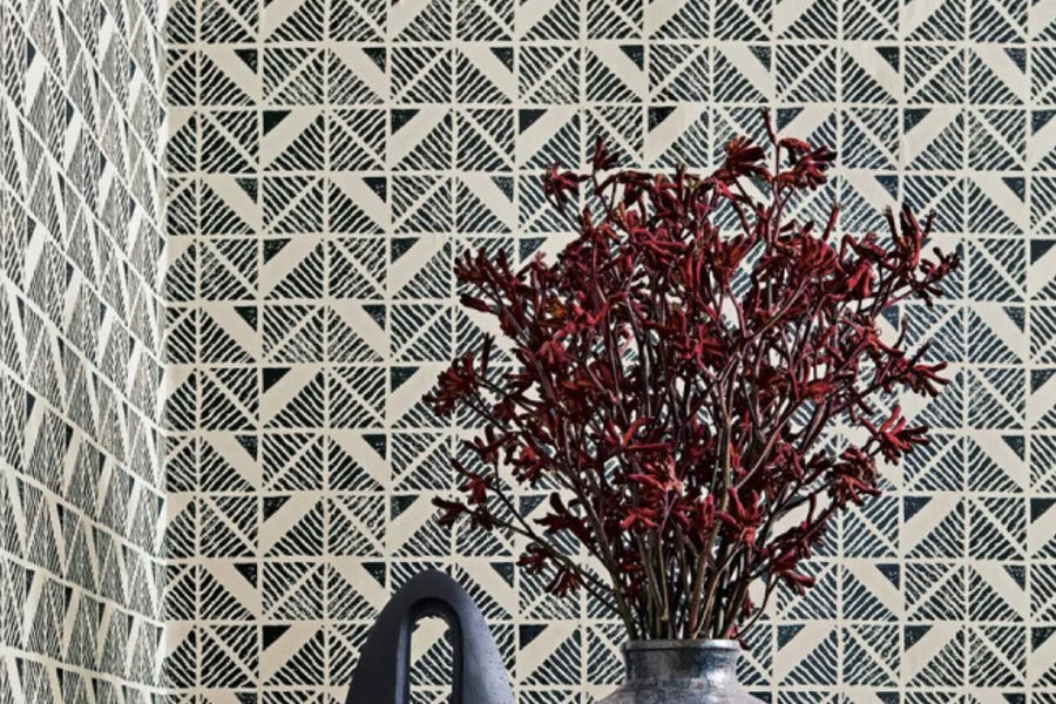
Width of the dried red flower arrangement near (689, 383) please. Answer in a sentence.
The breadth of the dried red flower arrangement near (689, 383) is about 1.7 feet.
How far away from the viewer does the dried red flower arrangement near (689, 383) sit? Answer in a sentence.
The image puts the dried red flower arrangement near (689, 383) at a depth of 7.8 feet.
